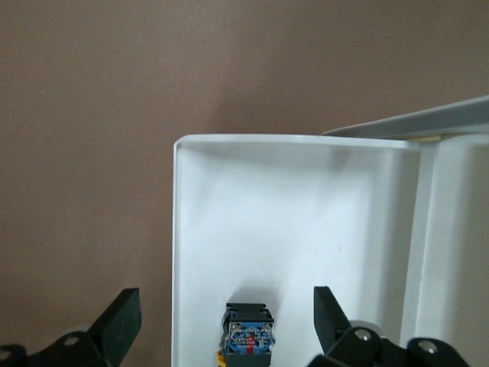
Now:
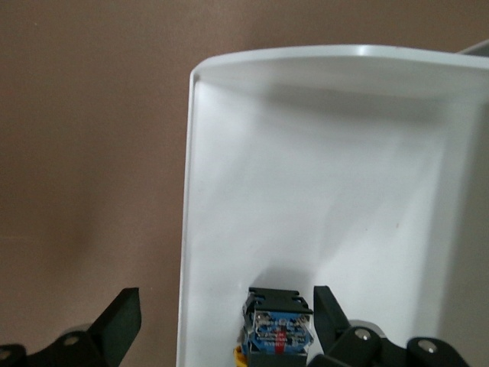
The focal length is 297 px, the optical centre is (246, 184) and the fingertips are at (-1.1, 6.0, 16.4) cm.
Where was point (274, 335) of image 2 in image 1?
[245, 339]
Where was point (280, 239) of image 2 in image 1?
[249, 264]
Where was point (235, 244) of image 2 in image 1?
[214, 270]
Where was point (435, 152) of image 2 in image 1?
[365, 194]
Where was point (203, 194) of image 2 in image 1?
[188, 232]
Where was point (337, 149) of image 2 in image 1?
[289, 194]
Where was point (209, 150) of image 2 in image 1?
[191, 199]
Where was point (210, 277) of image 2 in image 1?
[196, 297]
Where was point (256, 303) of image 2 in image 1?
[231, 316]
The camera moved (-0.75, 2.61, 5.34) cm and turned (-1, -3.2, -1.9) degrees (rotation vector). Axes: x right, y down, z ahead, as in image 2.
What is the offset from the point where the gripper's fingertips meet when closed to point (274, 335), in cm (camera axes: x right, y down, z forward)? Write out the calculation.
In image 1: (245, 339)
Lens distortion: small
Without the rotation = (245, 339) rotated by (1, 3.2, 1.9) degrees = (257, 333)
Parallax in x = 257 - 274 = -17 px
Pixels from centre = 257 - 246 = 11 px
Depth = (focal length * move right - pixels from centre * move ahead) / parallax = (297 * (-0.75) - 11 * 5.34) / (-17) = (-222.75 - 58.74) / (-17) = -281.49 / (-17) = 16.6 cm
Right of the camera = (x - centre x) * depth / focal length = (274 - 246) * 16.6 / 297 = 1.6 cm
Down from the camera = (y - centre y) * depth / focal length = (335 - 184) * 16.6 / 297 = 8.4 cm
From the fingertips = (right, down, depth) - fingertips = (1.6, 8.4, 16.6) - (-1.1, 6.0, 16.4) = (2.7, 2.4, 0.2) cm
Between the fingers? no
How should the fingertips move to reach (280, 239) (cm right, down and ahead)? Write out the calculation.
In image 1: (249, 264)
Lens distortion: small
Without the rotation = (249, 264) rotated by (1, 3.2, 1.9) degrees = (263, 259)
Parallax in y = 259 - 239 = 20 px
Pixels from centre = 259 - 184 = 75 px
Depth = (focal length * move down - pixels from centre * move ahead) / parallax = (297 * 2.61 - 75 * 5.34) / 20 = (775.17 - 400.5) / 20 = 374.67 / 20 = 18.7 cm
Right of the camera = (x - centre x) * depth / focal length = (280 - 246) * 18.7 / 297 = 2.1 cm
Down from the camera = (y - centre y) * depth / focal length = (239 - 184) * 18.7 / 297 = 3.5 cm
From the fingertips = (right, down, depth) - fingertips = (2.1, 3.5, 18.7) - (-1.1, 6.0, 16.4) = (3.2, -2.5, 2.3) cm
Between the fingers? no
